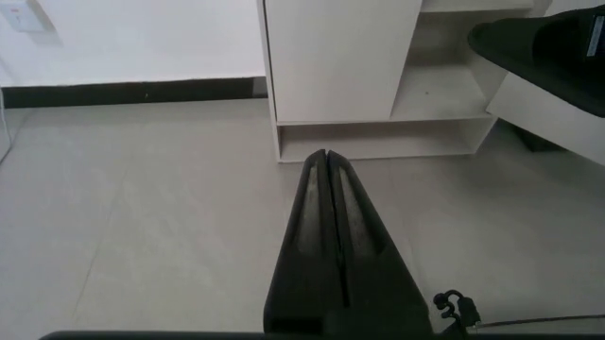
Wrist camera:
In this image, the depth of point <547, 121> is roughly 58.4 cm.
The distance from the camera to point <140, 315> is 53.4 cm.
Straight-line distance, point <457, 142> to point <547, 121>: 19.3 cm.
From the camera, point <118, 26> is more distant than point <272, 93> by 13.4 cm.
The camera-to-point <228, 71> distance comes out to 80.4 cm.
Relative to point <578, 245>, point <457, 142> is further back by 13.8 cm.
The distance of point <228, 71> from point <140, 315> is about 58.8 cm.
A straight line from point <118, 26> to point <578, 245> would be 108.6 cm long.
